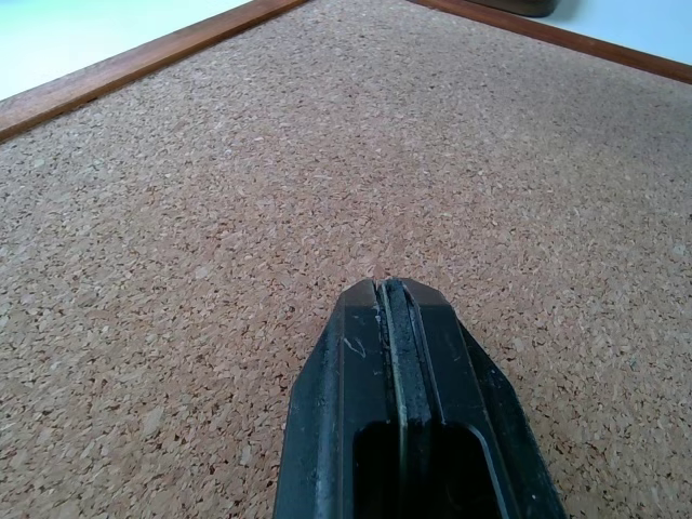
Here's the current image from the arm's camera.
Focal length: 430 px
In this image, the depth of the point at x=644, y=82 is roughly 0.212 m.
The nearer to the camera, of the point at x=265, y=271 and the point at x=469, y=50, is the point at x=265, y=271.
The point at x=265, y=271 and the point at x=435, y=395 are 0.066 m apart.
The point at x=327, y=268 appears at a camera distance of 0.119 m.
The camera sees the point at x=435, y=395 at a depth of 0.063 m.
